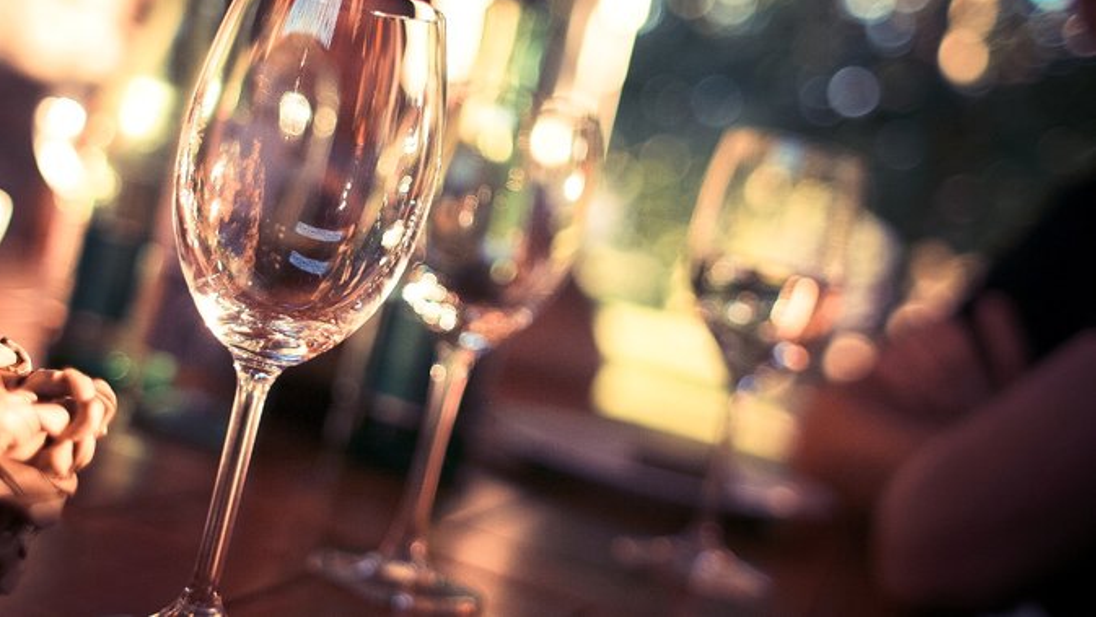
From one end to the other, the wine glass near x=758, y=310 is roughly 22.9 cm.
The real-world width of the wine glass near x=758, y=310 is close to 6.7 cm.
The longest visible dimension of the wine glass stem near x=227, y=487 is 7.5 cm.
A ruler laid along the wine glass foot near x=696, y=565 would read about 7.4 cm.
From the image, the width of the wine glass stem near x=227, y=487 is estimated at 0.8 cm.
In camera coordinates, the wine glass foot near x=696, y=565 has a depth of 94.1 cm.
